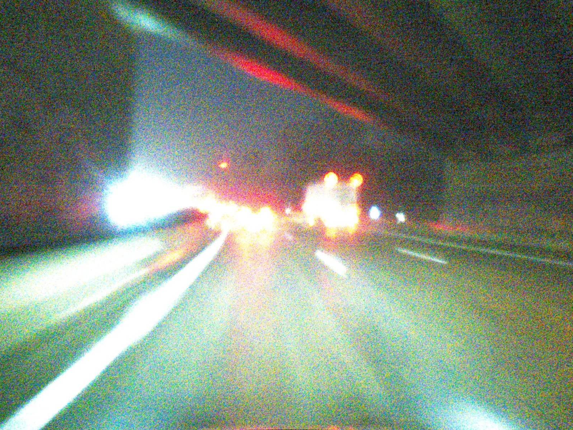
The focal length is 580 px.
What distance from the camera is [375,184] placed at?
164 ft

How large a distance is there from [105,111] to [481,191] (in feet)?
94.5

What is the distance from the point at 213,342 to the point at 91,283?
13.0 ft

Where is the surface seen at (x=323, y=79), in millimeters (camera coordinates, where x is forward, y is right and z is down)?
(23562, 1508, -5281)

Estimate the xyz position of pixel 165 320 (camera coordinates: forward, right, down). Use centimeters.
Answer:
(803, -168, 139)

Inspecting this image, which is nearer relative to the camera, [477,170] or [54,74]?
[54,74]

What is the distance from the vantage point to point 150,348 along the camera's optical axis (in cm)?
643

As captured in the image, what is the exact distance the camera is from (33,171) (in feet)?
29.2

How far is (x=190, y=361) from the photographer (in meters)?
5.88

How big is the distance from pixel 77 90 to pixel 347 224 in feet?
134

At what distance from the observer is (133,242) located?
43.5ft

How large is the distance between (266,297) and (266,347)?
371cm

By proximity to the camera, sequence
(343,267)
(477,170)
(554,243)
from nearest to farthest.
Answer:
(343,267)
(554,243)
(477,170)

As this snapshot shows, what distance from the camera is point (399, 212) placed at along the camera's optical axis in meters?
50.2

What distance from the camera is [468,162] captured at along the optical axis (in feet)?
126

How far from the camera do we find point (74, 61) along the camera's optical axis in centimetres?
1033

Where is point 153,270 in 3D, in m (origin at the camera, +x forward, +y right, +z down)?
(14.61, -3.36, 1.32)

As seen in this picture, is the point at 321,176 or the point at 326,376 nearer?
the point at 326,376

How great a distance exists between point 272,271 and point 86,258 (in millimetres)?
5477

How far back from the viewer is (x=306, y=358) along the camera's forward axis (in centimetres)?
602

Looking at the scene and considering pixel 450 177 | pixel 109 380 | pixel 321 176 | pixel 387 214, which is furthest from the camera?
pixel 387 214

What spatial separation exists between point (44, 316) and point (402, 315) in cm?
495

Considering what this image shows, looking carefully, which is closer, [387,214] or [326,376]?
[326,376]
